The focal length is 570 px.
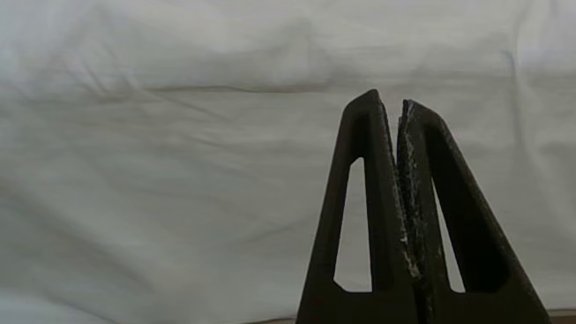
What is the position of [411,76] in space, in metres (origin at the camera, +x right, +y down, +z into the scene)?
(0.074, -0.051, 0.331)

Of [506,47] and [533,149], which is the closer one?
[506,47]

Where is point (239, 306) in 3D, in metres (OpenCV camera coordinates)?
(-0.036, 0.111, 0.449)

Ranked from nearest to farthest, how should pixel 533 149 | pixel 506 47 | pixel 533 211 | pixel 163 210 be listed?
pixel 506 47 < pixel 533 149 < pixel 533 211 < pixel 163 210

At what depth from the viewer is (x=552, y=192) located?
0.364 m

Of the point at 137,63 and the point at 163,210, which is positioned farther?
the point at 163,210

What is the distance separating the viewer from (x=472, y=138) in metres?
0.348

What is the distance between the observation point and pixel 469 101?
1.099ft

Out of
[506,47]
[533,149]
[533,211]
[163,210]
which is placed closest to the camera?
[506,47]

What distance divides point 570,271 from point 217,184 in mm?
268

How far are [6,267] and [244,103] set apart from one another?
255 millimetres

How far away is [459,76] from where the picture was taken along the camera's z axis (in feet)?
1.077

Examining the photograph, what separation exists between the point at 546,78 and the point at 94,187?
0.983 feet

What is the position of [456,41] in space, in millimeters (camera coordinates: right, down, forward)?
(100, -72, 325)

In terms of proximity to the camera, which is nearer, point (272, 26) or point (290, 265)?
point (272, 26)

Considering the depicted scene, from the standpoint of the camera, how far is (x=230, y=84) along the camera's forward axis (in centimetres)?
34.9

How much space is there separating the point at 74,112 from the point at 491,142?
0.262 meters

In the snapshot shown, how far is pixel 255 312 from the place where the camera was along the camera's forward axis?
0.451 meters

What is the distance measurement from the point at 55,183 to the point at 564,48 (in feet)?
1.103

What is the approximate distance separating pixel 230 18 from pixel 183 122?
7.2cm

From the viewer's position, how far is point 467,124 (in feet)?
1.127

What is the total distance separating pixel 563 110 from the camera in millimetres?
333

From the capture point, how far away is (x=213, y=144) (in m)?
0.373
